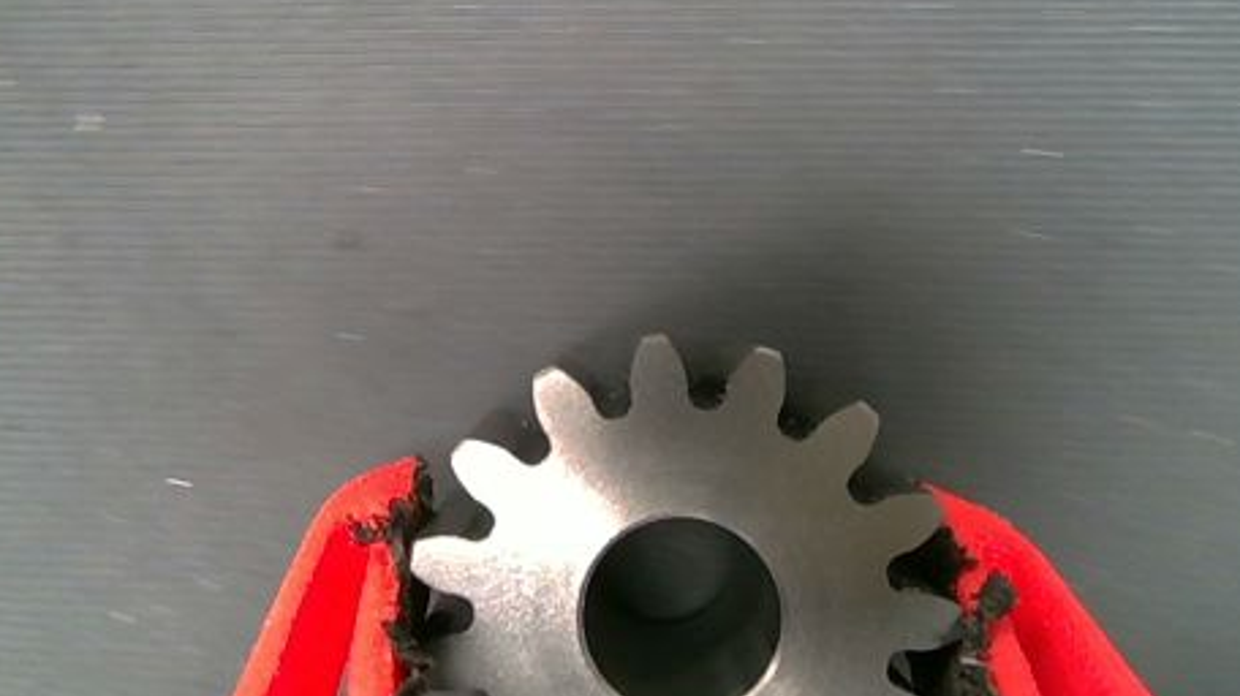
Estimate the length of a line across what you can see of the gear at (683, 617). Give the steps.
True span ~ 3.4 cm
Endpoints: (435, 669), (885, 575)
Span in the image = sqrt((885 - 435)**2 + (669 - 575)**2) = 460 px
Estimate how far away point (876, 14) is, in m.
0.103
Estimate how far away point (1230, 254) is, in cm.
10.0
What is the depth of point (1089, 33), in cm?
10.2
